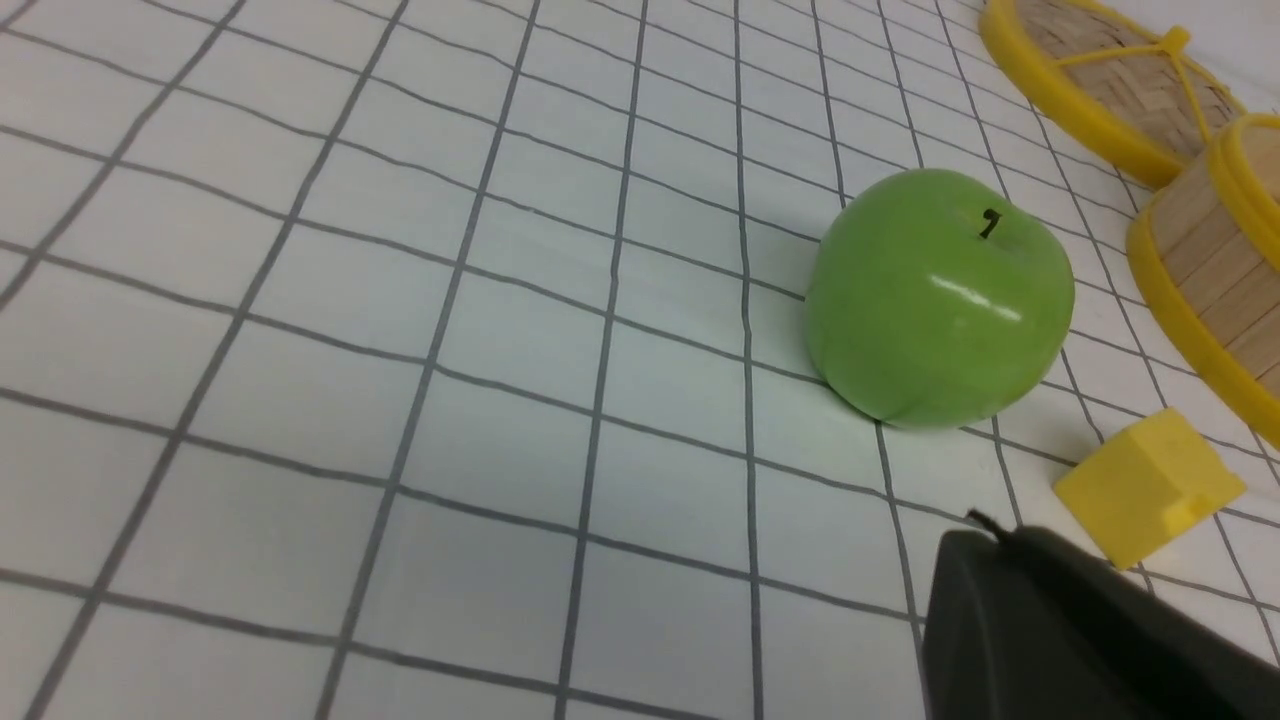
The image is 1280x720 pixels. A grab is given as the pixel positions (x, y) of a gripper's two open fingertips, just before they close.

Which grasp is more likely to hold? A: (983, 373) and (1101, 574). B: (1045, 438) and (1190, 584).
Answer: B

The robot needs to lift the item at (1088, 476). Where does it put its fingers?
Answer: [[1042, 405], [1217, 609]]

